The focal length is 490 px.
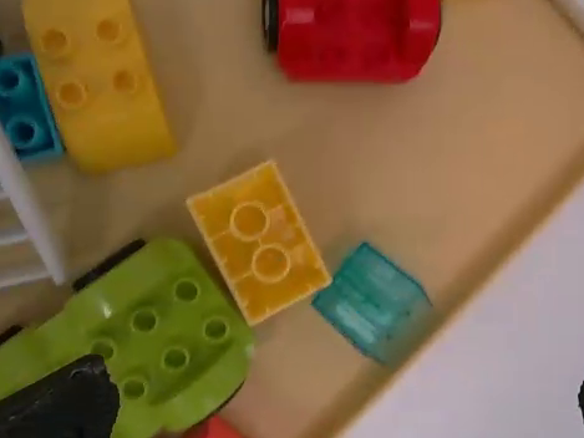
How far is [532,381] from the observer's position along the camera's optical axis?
21.2 cm

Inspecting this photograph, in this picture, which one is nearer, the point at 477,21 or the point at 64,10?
the point at 64,10

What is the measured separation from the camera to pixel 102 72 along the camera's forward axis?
16.1 centimetres

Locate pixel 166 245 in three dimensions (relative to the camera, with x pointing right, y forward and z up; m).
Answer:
(-0.041, 0.167, -0.009)

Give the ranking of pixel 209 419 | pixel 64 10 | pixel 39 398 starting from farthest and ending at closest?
pixel 209 419 → pixel 64 10 → pixel 39 398

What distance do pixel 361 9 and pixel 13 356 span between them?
15.9 cm

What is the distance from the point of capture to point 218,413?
192mm

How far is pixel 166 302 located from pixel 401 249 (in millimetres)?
93

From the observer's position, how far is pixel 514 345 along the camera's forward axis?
0.210 meters

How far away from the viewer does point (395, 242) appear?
0.196m

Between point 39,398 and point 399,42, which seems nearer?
point 39,398

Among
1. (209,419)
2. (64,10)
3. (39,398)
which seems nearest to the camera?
(39,398)

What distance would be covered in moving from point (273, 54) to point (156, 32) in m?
0.043

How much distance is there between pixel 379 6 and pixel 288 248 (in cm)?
9.1

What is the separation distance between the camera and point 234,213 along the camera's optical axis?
16.5 cm

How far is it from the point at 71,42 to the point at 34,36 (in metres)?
0.011

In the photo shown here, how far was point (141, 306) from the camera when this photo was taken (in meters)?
0.164

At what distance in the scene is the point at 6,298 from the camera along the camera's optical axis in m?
0.182

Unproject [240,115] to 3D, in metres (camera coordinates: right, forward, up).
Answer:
(-0.019, 0.187, 0.040)

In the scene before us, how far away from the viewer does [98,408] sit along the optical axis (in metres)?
0.094

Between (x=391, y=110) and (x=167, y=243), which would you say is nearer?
(x=167, y=243)

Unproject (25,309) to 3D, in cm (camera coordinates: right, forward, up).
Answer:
(-9.4, 18.2, -3.2)

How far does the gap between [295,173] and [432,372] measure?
10.4 centimetres
